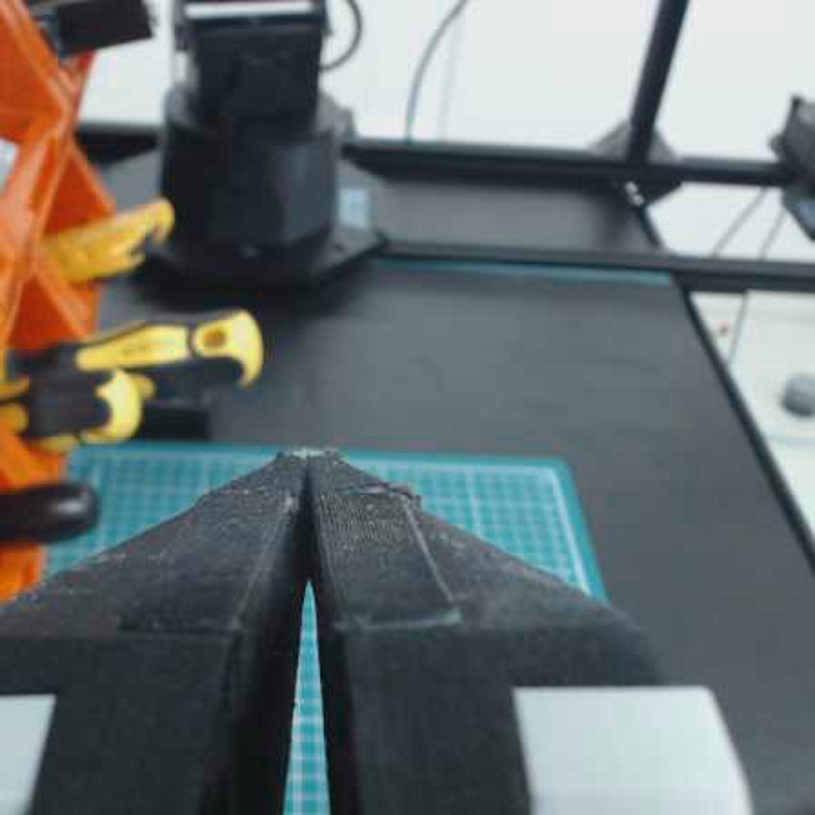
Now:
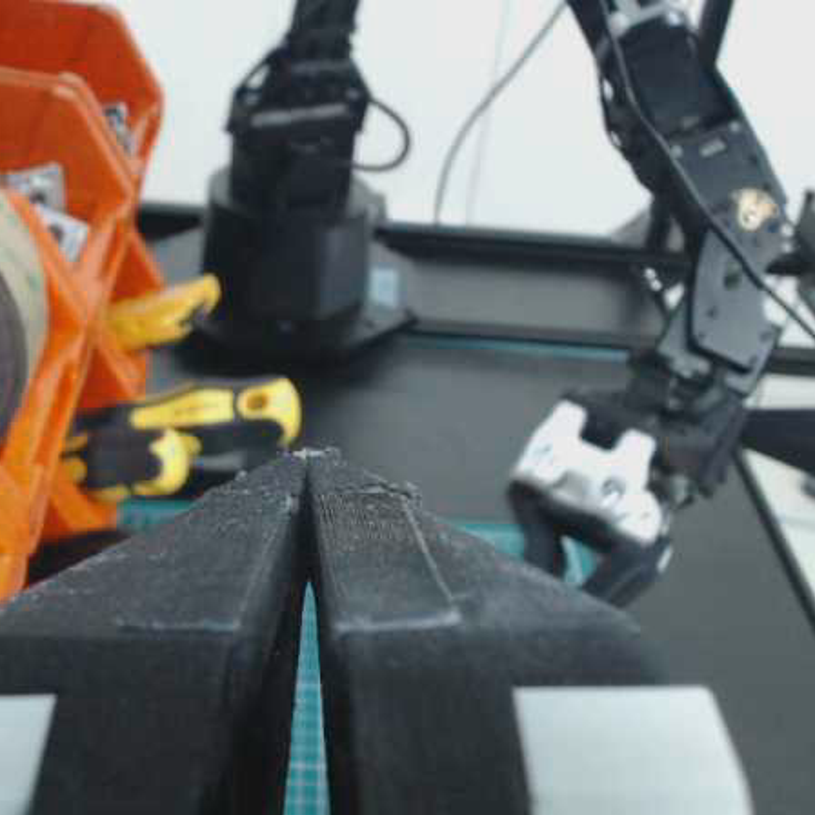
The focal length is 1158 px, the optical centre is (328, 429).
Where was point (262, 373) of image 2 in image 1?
[221, 306]
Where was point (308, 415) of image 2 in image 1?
[272, 350]
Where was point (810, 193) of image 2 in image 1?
[797, 99]
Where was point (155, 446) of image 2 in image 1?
[103, 390]
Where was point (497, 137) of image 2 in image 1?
[469, 47]
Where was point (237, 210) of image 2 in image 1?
[194, 128]
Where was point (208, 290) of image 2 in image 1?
[160, 215]
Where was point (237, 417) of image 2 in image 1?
[193, 355]
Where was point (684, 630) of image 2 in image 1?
[674, 563]
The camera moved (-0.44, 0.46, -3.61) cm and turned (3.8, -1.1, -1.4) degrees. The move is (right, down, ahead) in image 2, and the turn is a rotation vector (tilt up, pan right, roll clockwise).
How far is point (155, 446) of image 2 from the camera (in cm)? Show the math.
Same point in image 1: (103, 390)
Lens distortion: small
Without the rotation = (103, 390) rotated by (-3.8, 1.1, 1.4) degrees = (126, 462)
Parallax in x = 126 − 155 = -29 px
Pixels from centre = 126 − 328 = -202 px
Depth = (focal length × move right − pixels from centre × move ahead) / parallax = (1158 × (-0.44) − (-202) × (-3.61)) / (-29) = (-509.52 − 729.22) / (-29) = -1238.74 / (-29) = 42.7 cm
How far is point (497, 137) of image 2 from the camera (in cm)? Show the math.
Same point in image 1: (469, 47)
Lens distortion: small
Without the rotation = (469, 47) rotated by (-3.8, 1.1, 1.4) degrees = (497, 133)
Parallax in y = 133 − 137 = -4 px, too small to triangulate
Estimated depth ≈ 140.8 cm
